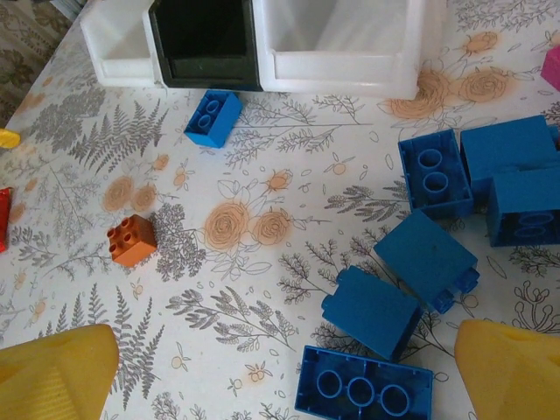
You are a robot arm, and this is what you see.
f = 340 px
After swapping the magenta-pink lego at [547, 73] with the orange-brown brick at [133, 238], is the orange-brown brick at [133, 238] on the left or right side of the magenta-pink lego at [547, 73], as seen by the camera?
right
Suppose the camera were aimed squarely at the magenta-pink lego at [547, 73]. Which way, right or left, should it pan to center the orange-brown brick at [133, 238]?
left
